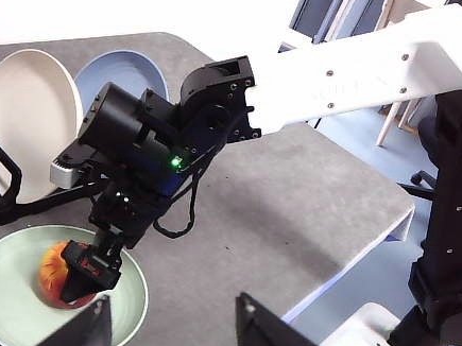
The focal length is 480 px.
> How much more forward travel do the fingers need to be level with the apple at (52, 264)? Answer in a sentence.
In the pointing direction, the distance still to close between the jaws and the apple at (52, 264) is 35.7 cm.
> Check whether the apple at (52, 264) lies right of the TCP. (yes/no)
No
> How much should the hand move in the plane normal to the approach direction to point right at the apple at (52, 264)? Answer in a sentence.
The alignment correction needed for the apple at (52, 264) in gripper coordinates is 13.3 cm to the left and 16.5 cm down.
